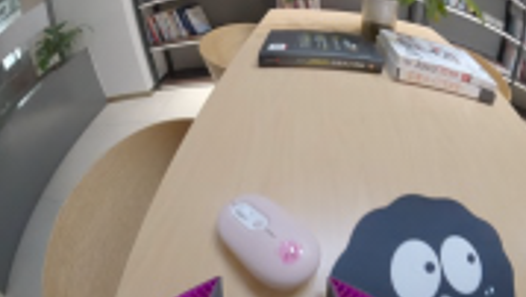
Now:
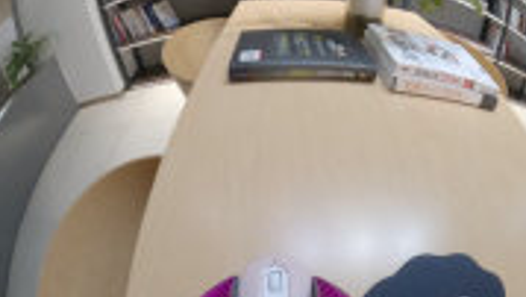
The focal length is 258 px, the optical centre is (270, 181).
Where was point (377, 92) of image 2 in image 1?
[383, 81]
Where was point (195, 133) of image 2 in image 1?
[226, 99]
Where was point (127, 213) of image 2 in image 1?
[157, 167]
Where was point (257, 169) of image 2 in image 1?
[276, 124]
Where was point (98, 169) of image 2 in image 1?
hidden
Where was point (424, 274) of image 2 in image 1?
[416, 209]
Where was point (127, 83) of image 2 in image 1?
[157, 83]
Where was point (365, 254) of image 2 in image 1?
[363, 187]
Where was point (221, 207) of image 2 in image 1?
[244, 147]
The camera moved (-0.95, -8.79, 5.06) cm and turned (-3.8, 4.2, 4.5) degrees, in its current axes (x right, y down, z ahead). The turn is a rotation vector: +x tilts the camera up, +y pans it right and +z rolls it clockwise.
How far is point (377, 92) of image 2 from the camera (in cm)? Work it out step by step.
Match in image 1: (383, 81)
Lens distortion: too large to triangulate
Estimated depth ~ 38.0 cm
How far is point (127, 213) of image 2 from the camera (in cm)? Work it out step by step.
Match in image 1: (157, 167)
Lens distortion: too large to triangulate
Estimated depth ~ 37.3 cm
